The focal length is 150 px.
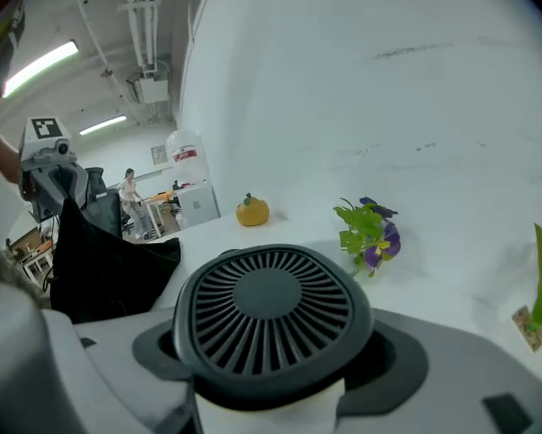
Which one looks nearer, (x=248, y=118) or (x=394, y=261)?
(x=394, y=261)

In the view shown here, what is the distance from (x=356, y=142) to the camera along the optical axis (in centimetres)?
21.0

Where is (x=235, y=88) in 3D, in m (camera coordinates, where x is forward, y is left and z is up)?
(0.481, 0.135, 0.490)

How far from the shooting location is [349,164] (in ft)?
0.763

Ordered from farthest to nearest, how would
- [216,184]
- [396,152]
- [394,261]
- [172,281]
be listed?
[216,184] > [172,281] > [394,261] > [396,152]

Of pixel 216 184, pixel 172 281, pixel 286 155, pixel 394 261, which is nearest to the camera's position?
pixel 394 261

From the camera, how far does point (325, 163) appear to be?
27.4 cm

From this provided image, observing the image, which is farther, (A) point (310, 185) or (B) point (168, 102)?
(B) point (168, 102)

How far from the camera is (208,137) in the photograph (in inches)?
37.91

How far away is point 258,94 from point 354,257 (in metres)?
0.481

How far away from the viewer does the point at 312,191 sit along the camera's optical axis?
0.326m

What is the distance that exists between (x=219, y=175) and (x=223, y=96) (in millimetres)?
482

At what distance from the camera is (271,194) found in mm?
478

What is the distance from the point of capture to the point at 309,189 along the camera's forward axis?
332 mm

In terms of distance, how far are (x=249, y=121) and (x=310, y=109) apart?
0.901 ft

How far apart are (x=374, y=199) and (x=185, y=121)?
8.463ft

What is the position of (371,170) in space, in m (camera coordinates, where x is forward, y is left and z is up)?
(0.203, -0.153, 0.073)

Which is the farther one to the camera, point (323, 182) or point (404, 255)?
point (323, 182)

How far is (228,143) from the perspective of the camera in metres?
0.678

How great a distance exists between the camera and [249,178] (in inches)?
22.93

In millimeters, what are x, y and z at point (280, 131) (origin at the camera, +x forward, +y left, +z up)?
(355, -23, 215)

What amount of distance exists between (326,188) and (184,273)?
0.332 meters

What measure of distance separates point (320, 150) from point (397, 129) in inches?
5.63
